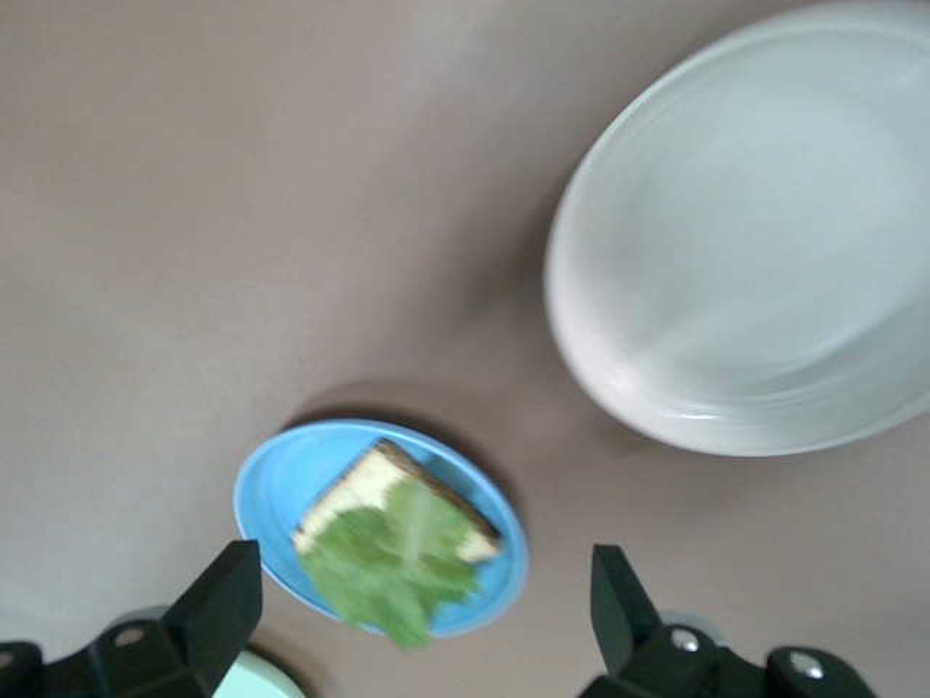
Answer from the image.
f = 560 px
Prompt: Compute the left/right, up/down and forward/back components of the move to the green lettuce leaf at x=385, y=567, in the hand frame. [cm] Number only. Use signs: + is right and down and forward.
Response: (-4.3, 10.9, 20.1)

